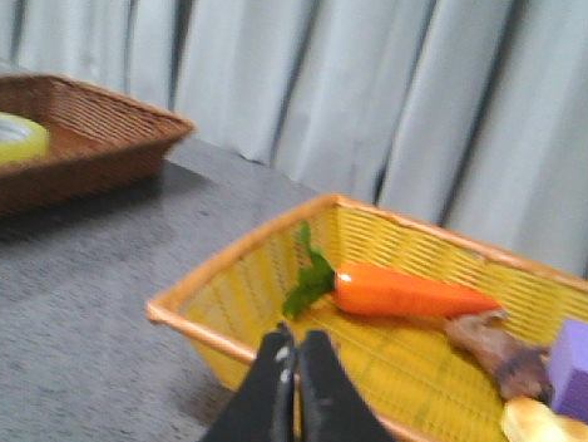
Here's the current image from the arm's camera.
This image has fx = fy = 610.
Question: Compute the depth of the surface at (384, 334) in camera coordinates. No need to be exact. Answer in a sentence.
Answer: From the viewpoint of this photo, the surface at (384, 334) is 19 inches away.

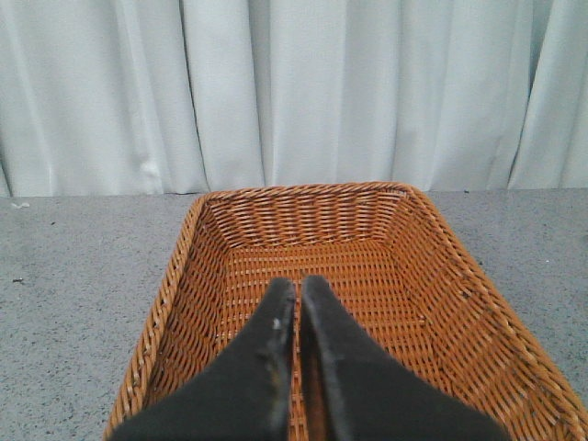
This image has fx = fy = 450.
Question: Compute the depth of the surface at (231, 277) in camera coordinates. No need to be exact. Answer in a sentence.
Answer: From the viewpoint of this photo, the surface at (231, 277) is 17 inches away.

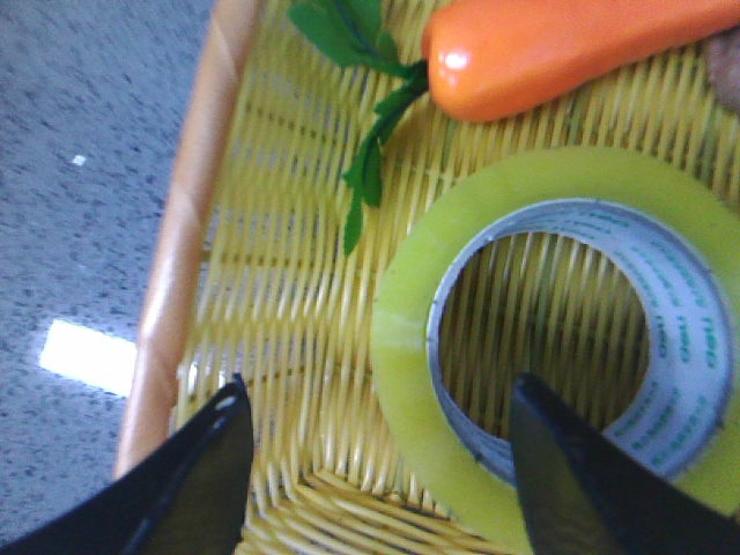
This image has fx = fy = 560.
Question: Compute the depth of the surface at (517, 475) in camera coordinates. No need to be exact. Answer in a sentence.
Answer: From the viewpoint of this photo, the surface at (517, 475) is 4 inches away.

